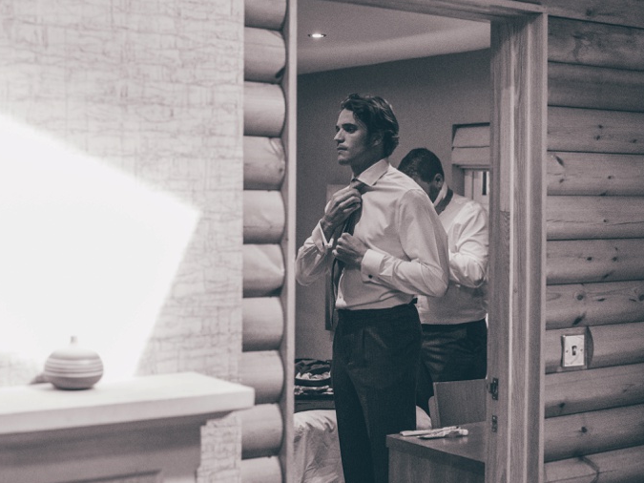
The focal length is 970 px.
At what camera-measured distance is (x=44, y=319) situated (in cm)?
210

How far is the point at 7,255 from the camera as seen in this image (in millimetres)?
2053

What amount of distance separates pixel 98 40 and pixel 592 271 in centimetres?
192

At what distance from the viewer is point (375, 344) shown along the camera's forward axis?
3.72m

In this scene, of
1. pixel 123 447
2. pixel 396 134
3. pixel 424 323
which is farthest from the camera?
pixel 424 323

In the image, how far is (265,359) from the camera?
2.57 meters

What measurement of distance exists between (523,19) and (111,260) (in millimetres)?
1653

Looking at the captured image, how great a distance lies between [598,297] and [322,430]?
1.45 m

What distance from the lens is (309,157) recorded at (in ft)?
27.2

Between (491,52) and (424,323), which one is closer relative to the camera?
(491,52)

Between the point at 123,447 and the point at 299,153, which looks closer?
the point at 123,447

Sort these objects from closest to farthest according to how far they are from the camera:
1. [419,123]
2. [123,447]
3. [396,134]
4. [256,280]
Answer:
[123,447] < [256,280] < [396,134] < [419,123]

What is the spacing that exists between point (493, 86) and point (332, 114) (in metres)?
5.10

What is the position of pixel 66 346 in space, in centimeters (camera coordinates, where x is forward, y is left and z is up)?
(211, 57, -23)

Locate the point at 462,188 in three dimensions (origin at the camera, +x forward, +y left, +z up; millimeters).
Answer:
(7256, -1026, 391)

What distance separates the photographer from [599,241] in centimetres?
337

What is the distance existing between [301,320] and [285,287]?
561 centimetres

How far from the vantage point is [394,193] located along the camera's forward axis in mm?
3853

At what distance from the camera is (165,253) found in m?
2.25

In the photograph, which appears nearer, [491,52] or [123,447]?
[123,447]

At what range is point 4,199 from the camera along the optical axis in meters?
2.05

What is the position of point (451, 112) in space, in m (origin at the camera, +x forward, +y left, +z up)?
(7.33, -0.96, 0.96)

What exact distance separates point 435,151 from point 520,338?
433cm
